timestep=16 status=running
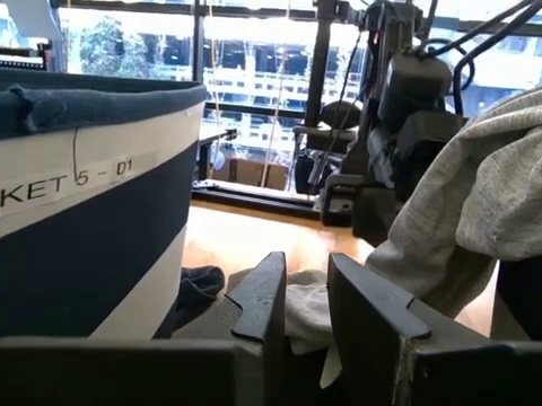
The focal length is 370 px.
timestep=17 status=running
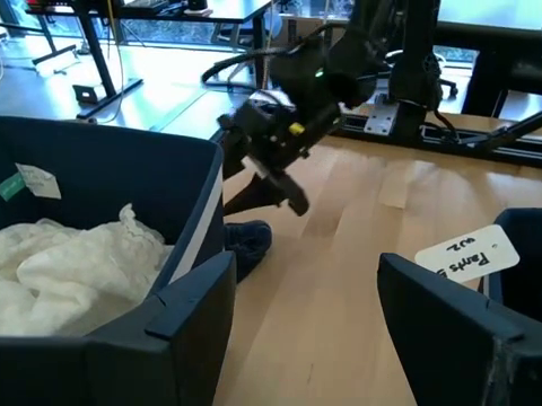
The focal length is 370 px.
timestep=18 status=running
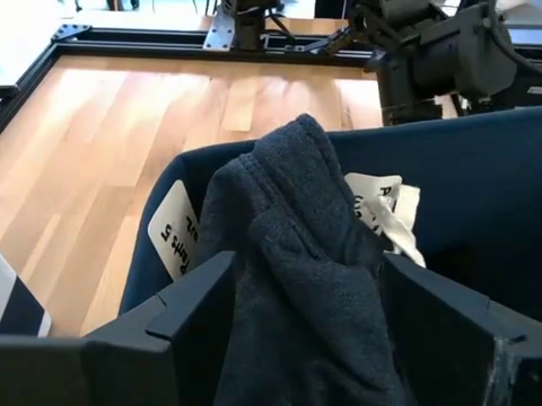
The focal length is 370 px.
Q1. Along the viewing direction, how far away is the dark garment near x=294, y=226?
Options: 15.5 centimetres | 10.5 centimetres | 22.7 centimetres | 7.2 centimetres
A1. 15.5 centimetres

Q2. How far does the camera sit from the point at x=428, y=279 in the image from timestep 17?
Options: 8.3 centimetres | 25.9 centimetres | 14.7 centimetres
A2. 8.3 centimetres

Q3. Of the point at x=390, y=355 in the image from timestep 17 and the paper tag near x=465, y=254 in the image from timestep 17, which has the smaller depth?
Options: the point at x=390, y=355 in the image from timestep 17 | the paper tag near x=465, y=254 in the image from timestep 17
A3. the paper tag near x=465, y=254 in the image from timestep 17

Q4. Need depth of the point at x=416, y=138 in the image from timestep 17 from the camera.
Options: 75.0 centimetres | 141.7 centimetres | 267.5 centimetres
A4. 75.0 centimetres

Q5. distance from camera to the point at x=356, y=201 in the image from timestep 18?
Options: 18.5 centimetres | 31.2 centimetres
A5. 18.5 centimetres

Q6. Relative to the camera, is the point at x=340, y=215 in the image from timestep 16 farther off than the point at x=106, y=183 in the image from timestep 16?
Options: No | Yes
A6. Yes

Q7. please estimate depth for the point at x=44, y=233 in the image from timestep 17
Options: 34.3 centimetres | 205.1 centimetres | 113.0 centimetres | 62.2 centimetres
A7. 34.3 centimetres

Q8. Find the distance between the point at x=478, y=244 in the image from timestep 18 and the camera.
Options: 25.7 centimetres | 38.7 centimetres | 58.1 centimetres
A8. 25.7 centimetres

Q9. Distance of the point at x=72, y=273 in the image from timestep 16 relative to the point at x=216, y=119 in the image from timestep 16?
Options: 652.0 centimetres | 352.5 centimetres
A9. 352.5 centimetres

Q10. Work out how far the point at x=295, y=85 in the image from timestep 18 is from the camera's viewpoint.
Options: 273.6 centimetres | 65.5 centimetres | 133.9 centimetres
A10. 65.5 centimetres

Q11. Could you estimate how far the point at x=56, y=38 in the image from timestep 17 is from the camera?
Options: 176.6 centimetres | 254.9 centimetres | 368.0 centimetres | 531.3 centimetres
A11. 368.0 centimetres

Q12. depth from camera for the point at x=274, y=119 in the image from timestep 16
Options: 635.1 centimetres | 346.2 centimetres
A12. 346.2 centimetres

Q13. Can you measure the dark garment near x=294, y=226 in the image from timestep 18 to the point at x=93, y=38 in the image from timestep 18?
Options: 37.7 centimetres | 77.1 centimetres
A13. 77.1 centimetres

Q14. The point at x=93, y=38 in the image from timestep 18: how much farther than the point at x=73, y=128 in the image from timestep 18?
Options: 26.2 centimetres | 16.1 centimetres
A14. 16.1 centimetres

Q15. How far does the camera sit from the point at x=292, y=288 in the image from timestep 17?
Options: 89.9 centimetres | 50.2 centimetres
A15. 50.2 centimetres

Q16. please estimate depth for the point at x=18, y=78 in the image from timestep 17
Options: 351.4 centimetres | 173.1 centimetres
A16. 351.4 centimetres

